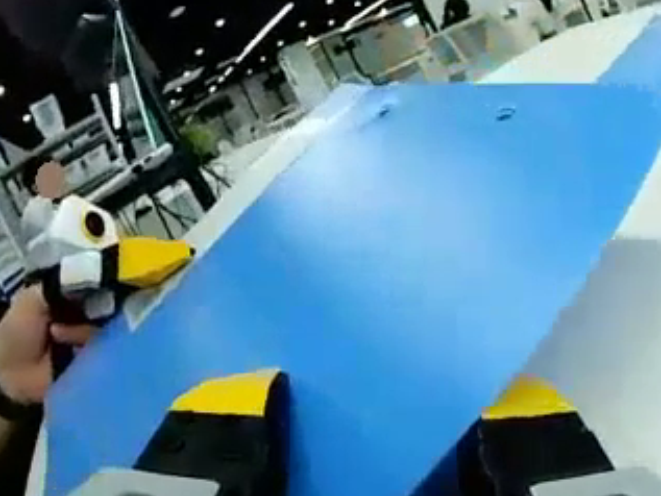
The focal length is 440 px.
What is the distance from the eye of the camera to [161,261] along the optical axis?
0.845 feet

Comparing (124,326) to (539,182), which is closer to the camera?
(539,182)

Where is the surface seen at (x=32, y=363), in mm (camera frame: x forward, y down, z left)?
(304, 107, 252)

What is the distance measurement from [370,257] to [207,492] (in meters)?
0.099

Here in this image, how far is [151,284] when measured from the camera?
10.60 inches

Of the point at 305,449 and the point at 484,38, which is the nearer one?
the point at 305,449

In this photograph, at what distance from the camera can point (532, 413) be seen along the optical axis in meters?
0.086

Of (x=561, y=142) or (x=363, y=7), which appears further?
(x=363, y=7)

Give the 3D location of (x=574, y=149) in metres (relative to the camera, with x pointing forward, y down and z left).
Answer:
(0.119, -0.029, -0.075)

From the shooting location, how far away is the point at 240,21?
15.966ft

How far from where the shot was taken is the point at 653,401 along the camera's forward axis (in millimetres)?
93

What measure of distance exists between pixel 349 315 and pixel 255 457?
2.43 inches

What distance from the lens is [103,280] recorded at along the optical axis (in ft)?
0.873

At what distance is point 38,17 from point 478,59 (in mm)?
2521

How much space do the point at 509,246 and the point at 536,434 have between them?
0.052 meters

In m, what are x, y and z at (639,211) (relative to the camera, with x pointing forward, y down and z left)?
(0.168, -0.012, -0.142)

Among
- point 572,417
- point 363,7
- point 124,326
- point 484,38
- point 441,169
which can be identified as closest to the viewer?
point 572,417

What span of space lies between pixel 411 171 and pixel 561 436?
0.397 feet

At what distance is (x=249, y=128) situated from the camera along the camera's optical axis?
519.5 cm

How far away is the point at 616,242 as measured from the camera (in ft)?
0.530

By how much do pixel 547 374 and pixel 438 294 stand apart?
51 millimetres

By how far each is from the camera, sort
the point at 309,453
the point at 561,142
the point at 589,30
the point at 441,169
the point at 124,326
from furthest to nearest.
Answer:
the point at 589,30 > the point at 124,326 > the point at 441,169 > the point at 561,142 > the point at 309,453

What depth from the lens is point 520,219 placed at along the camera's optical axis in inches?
4.53
